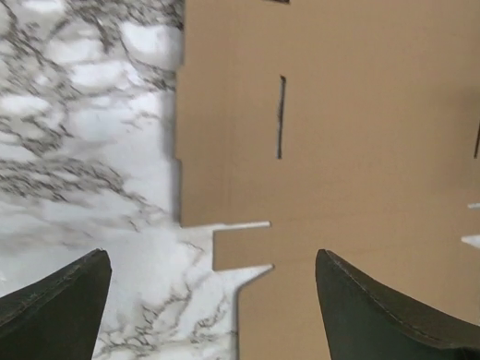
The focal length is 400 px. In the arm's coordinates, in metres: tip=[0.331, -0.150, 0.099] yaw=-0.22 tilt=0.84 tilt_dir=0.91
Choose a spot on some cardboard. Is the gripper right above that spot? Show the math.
Cardboard: pixel (355, 103)
Spot straight below the gripper: (151, 223)
Gap right in the picture ≈ 0.143 m
Gap up in the picture ≈ 0.073 m
Picture right, in the arm's axes = (cos(yaw), sin(yaw)) = (cos(-0.22), sin(-0.22)) = (0.976, -0.218)
Picture up, in the arm's axes = (-sin(yaw), cos(yaw)) = (0.218, 0.976)
Move = gap right × picture right + gap up × picture up = 0.143 × (0.976, -0.218) + 0.073 × (0.218, 0.976) = (0.155, 0.040) m
New position = tip + move = (0.331, -0.150) + (0.155, 0.040) = (0.486, -0.110) m
Length of the move = √(0.155² + 0.040²) = 0.160 m
Lined up (within 0.02 m)? 0.160 ≥ 0.02, so no
